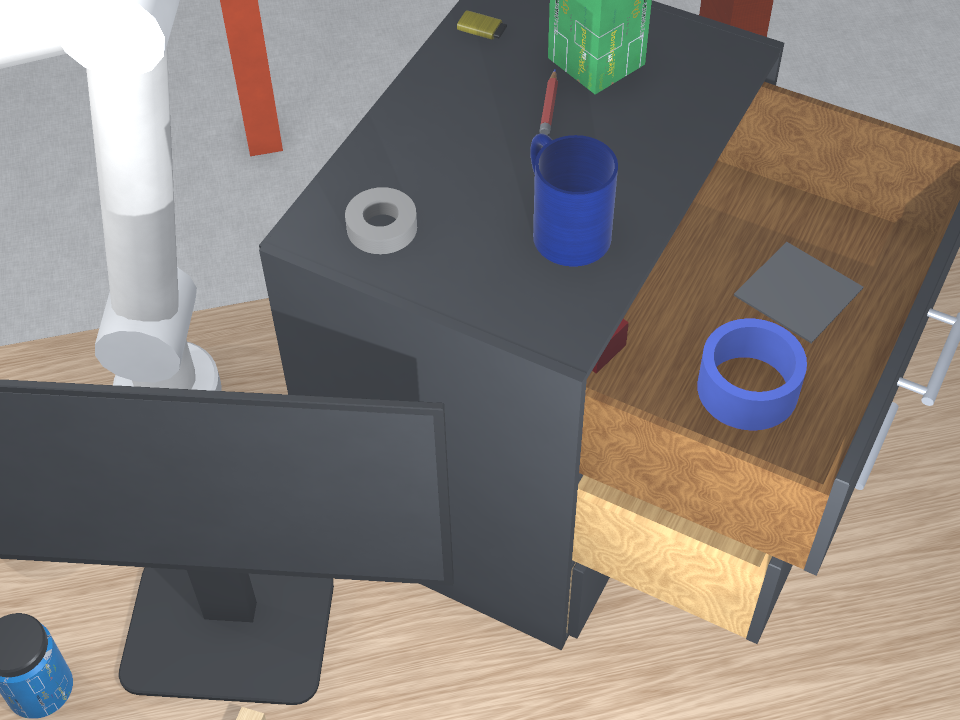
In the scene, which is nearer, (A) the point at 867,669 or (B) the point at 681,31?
(B) the point at 681,31

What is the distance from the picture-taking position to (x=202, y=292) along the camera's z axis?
9.990 feet

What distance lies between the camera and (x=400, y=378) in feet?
4.367

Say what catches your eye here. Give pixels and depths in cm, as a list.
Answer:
- mug (568, 214): 121.8 cm
- pencil (549, 104): 138.1 cm

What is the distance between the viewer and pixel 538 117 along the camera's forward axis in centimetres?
138.3

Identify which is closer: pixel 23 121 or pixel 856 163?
pixel 856 163

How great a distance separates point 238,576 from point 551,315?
50.3 centimetres

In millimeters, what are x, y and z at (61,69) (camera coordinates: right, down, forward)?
(-1003, -697, 3468)

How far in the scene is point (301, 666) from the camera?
157.7cm

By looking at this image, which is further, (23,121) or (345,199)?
(23,121)

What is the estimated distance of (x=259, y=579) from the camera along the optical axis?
5.388 ft

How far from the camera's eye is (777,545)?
4.148ft

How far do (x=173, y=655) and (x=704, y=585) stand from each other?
0.599 m

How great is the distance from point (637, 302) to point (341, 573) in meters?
0.409

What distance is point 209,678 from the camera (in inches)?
61.82

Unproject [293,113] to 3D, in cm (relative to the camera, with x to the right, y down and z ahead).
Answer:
(-43.4, -57.4, 336.8)

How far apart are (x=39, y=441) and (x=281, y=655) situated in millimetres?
408

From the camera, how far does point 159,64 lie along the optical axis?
1349 millimetres
